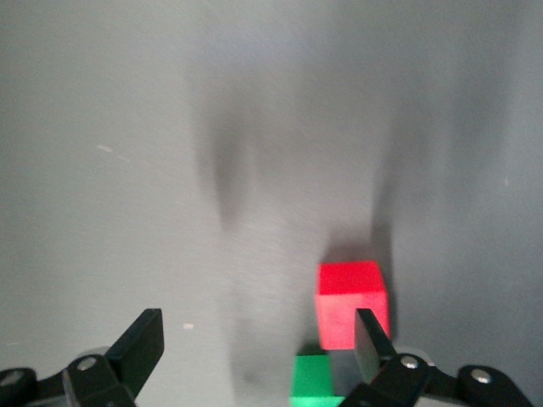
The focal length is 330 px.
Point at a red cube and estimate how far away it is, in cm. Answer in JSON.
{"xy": [348, 286], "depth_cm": 17.1}
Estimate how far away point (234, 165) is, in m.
0.187
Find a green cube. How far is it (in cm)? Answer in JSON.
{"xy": [311, 375], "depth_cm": 20.0}
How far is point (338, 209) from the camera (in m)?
0.187
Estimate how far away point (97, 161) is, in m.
0.196
